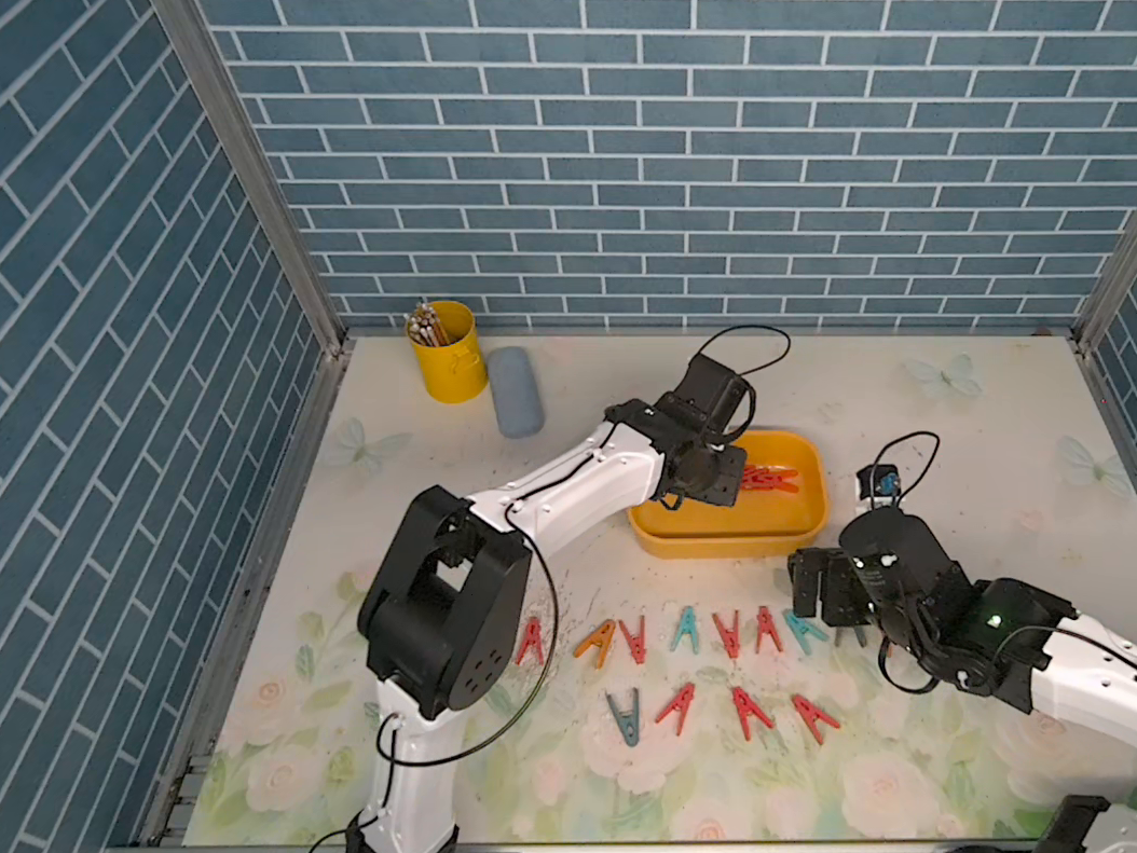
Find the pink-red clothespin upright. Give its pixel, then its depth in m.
(765, 624), 0.917 m
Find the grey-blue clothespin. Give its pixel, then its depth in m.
(628, 721), 0.849 m
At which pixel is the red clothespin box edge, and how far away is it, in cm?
(810, 715), 85.9 cm
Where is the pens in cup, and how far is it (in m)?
(424, 328), 0.997 m
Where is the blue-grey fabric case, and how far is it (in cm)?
(514, 389), 112.9 cm
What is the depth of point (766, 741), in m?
0.85
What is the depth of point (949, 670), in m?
0.58
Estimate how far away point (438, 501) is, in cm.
54.8
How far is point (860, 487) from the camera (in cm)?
73.8
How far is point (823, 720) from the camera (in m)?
0.86
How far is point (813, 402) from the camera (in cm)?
114.2
